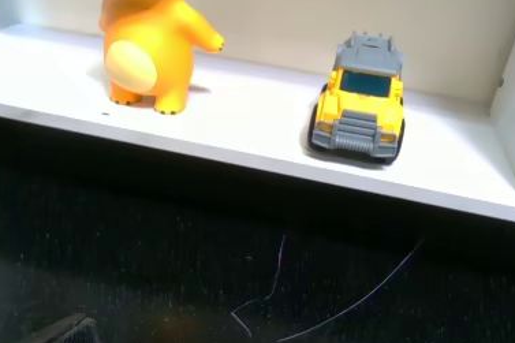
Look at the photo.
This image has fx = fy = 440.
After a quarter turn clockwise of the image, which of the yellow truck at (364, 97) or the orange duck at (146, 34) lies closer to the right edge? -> the orange duck
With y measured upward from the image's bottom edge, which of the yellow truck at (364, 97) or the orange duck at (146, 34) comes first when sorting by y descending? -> the orange duck
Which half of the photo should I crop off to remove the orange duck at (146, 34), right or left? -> left
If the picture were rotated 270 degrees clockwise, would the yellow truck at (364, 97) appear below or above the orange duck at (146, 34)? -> above
